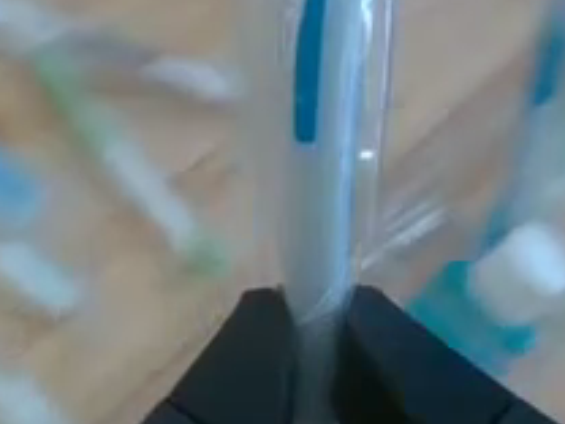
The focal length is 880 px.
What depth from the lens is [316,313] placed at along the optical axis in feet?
0.33

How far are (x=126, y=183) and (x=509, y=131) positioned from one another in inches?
8.51

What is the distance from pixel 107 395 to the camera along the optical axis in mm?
289

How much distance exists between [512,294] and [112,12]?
22.6cm

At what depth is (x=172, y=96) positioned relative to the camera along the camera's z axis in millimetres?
377

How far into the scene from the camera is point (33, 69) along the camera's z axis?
1.163 feet

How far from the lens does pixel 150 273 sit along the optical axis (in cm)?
32.1

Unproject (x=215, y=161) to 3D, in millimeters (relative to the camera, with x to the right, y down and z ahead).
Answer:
(-28, -21, 367)

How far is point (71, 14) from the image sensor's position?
381 mm

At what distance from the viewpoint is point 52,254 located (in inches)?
12.18

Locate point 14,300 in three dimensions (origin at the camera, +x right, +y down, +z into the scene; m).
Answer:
(-0.090, 0.030, 0.293)

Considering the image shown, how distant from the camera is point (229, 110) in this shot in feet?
1.27

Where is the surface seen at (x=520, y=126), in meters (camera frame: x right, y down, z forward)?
(0.124, -0.045, 0.467)

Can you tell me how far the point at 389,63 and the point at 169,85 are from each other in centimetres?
12.8

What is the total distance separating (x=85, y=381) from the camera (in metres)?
0.29

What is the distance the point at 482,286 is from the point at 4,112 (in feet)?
0.63
